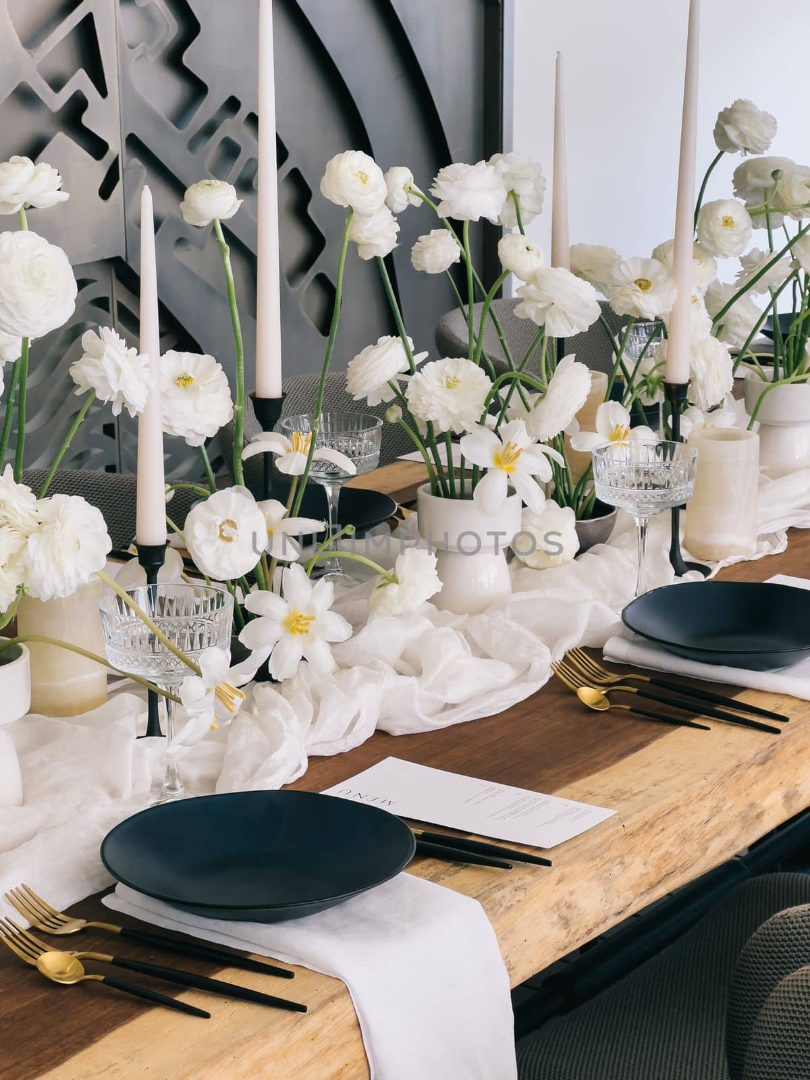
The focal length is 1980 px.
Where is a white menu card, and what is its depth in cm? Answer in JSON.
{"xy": [470, 802], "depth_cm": 145.2}
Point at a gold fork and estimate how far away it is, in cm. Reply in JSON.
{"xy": [691, 691], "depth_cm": 163.2}
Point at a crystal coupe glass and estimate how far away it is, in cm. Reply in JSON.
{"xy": [152, 658], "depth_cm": 140.9}
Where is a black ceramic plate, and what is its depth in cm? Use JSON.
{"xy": [257, 852], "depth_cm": 134.5}
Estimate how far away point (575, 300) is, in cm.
171.1
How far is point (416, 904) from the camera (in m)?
1.305
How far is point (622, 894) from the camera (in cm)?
141.1
